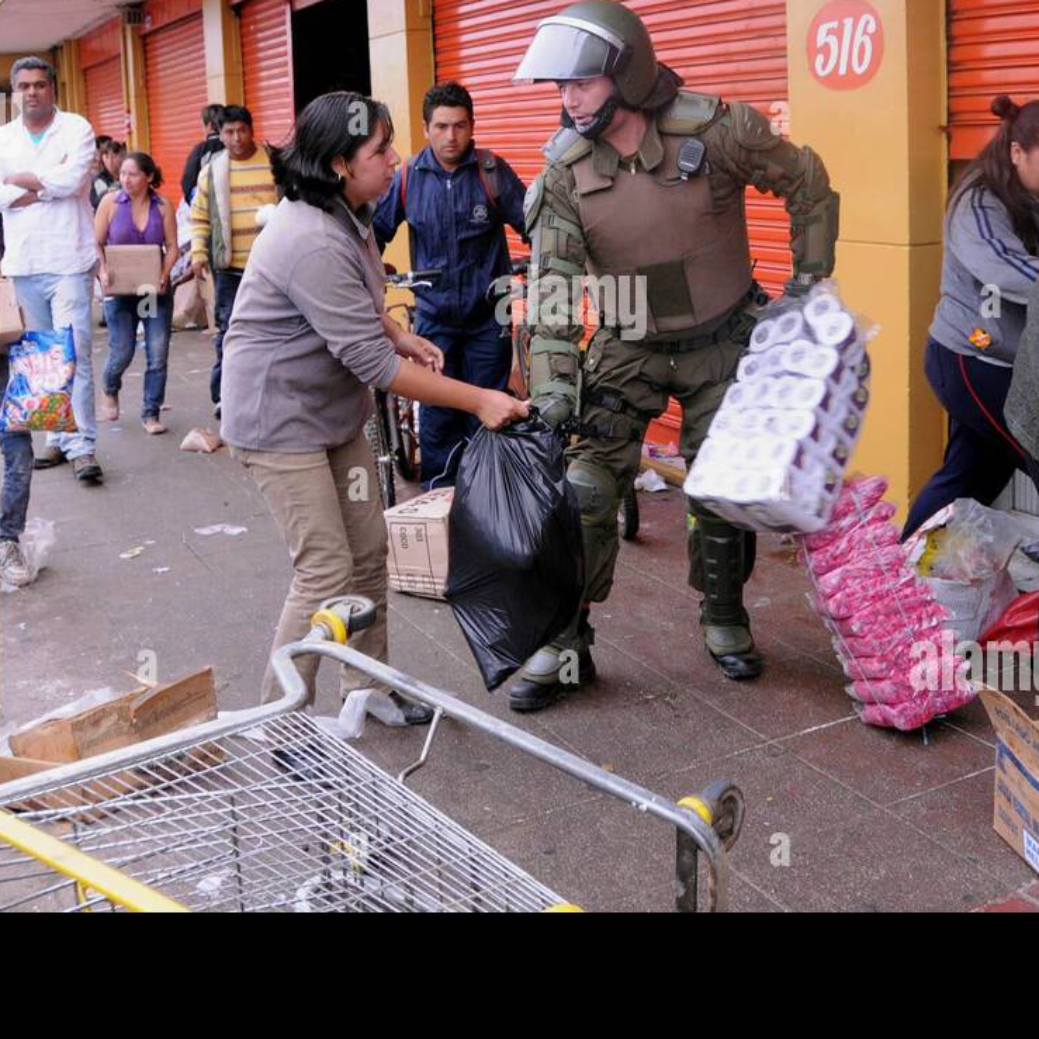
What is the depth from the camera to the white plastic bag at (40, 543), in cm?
653.5
